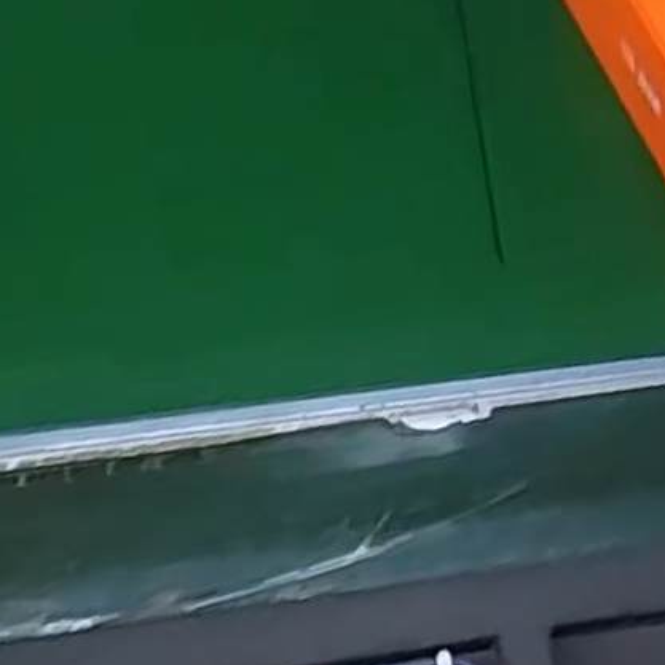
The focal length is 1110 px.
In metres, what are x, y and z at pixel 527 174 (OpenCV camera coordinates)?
(0.097, -0.079, 0.541)

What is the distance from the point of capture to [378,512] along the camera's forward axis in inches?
15.68

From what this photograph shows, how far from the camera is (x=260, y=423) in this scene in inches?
16.67

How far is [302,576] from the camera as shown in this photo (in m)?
0.392

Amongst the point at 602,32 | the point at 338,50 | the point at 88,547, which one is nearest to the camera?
the point at 88,547

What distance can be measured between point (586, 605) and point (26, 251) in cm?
35.1

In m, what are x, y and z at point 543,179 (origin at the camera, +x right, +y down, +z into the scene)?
(0.105, -0.076, 0.539)

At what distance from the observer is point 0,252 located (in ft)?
1.886

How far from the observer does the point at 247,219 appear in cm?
58.2

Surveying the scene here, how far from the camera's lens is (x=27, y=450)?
1.403 ft

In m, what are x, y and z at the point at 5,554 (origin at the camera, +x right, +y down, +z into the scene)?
(-0.108, 0.073, 0.404)

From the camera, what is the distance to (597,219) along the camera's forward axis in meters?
0.537

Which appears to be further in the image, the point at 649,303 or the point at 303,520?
the point at 649,303

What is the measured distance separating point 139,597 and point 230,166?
257mm

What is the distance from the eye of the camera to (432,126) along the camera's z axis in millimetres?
545

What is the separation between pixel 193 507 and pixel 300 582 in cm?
4.7

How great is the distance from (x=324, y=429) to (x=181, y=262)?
0.195 metres

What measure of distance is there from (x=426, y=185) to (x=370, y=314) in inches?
2.88

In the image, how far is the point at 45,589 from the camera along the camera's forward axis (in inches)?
15.57

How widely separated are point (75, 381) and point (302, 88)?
7.27 inches

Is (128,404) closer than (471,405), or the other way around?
(471,405)

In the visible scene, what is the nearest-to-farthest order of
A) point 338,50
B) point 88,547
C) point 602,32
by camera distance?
point 88,547 → point 602,32 → point 338,50

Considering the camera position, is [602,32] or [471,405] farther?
[602,32]
